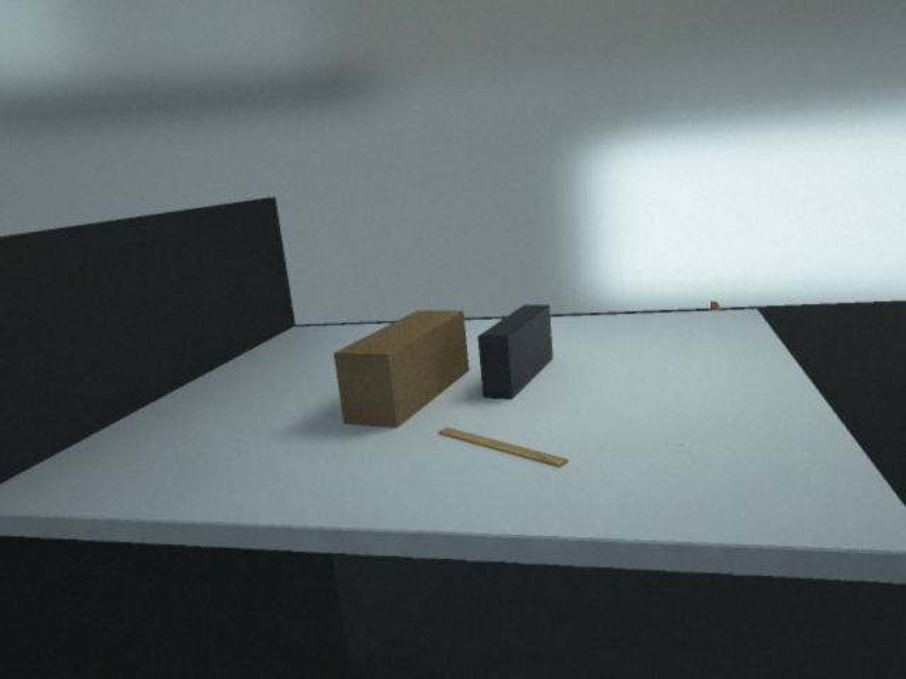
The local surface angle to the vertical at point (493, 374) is 0°.
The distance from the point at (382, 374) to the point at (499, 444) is 189 mm.
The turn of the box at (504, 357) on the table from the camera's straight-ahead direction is 26°.
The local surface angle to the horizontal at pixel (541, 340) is 90°.
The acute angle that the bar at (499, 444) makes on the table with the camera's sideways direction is 44°.
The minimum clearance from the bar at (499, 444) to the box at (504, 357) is 124 mm.
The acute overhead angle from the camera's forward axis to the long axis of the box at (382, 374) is 25°.
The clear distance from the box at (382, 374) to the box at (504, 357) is 74 mm.
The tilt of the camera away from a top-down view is 76°.
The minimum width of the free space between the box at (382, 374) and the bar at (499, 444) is 66 mm.
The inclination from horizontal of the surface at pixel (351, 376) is 90°.
